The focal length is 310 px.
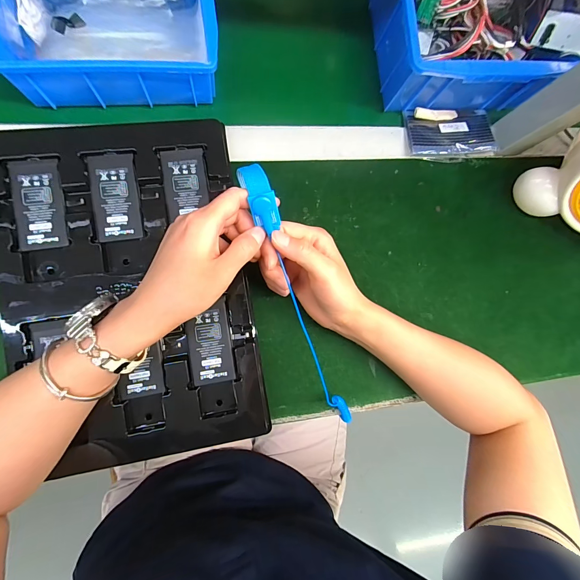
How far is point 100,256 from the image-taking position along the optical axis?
30.7 cm

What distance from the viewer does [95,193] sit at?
30.9 centimetres

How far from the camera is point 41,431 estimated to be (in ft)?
0.785

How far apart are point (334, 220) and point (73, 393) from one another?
0.997ft

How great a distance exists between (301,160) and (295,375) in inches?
9.93

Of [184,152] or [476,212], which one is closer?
[184,152]

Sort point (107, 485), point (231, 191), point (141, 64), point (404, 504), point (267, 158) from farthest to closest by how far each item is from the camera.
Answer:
point (404, 504)
point (107, 485)
point (267, 158)
point (141, 64)
point (231, 191)

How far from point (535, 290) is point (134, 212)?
0.499m

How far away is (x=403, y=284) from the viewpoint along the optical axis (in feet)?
1.243

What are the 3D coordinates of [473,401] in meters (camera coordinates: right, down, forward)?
(0.192, 0.116, 0.322)

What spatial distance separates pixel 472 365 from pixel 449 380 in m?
0.031

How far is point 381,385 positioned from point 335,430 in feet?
0.556

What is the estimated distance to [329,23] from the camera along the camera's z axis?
40.7cm

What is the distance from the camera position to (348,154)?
0.374m

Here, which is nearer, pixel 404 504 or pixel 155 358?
pixel 155 358

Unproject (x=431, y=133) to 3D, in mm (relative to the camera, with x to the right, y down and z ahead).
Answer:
(178, -197, 386)

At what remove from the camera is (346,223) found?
1.220 feet

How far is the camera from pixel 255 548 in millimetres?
261

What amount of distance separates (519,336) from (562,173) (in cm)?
20.1

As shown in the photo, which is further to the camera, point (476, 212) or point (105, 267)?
point (476, 212)

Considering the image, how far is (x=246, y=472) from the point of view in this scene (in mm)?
411

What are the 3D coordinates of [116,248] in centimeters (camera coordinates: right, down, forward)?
(-17.3, -4.2, 31.1)

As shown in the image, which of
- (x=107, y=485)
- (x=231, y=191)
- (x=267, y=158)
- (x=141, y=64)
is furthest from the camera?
(x=107, y=485)
